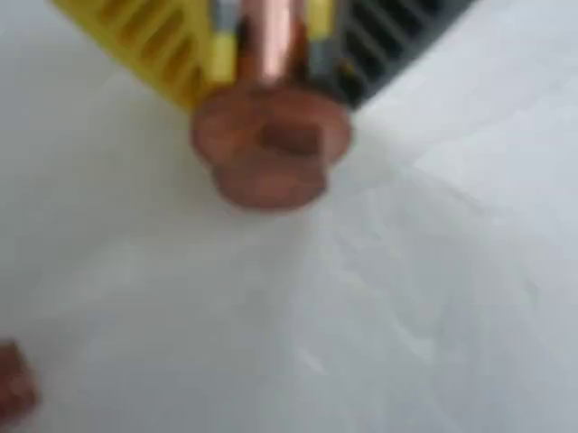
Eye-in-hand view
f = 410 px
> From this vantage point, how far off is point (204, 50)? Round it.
8 centimeters
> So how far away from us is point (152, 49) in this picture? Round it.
8 centimeters
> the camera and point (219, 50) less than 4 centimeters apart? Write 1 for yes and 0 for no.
0
